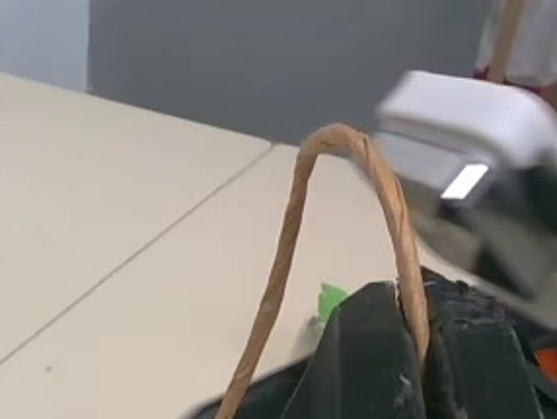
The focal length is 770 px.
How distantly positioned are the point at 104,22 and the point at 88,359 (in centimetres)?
68.3

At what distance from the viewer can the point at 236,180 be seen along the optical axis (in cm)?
59.9

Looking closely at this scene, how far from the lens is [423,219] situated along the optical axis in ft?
0.502

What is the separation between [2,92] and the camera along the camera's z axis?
714mm

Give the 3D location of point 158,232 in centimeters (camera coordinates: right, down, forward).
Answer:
(-7.6, 1.6, 50.7)

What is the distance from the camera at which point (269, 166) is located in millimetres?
632

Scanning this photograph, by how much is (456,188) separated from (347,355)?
0.244 ft

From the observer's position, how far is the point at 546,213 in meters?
0.135

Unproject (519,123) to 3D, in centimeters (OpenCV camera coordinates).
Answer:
(4.3, -1.5, 13.6)

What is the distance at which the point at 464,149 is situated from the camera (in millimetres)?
143

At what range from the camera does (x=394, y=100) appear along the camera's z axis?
15.9 cm

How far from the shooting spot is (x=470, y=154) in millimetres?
142

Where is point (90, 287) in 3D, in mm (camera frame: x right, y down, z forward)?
(-103, 44, 438)

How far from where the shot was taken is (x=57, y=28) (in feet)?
3.030
